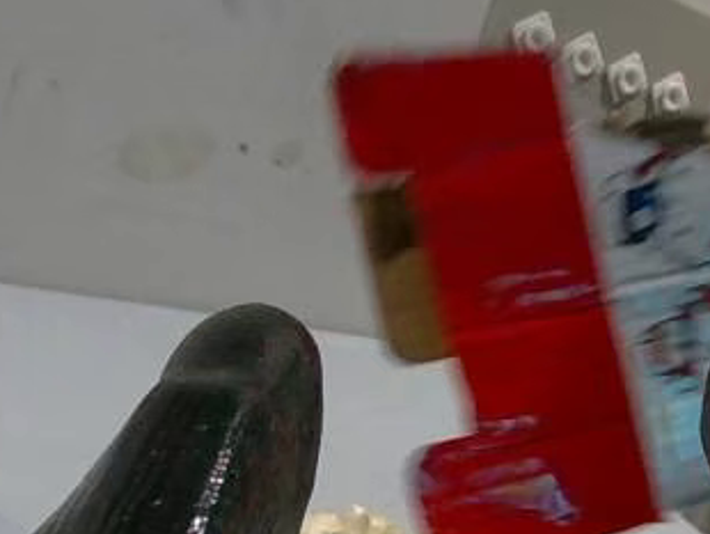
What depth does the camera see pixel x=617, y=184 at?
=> approx. 0.220 m
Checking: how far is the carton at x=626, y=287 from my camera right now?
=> approx. 0.216 m
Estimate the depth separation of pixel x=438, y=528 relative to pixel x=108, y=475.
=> approx. 0.124 m
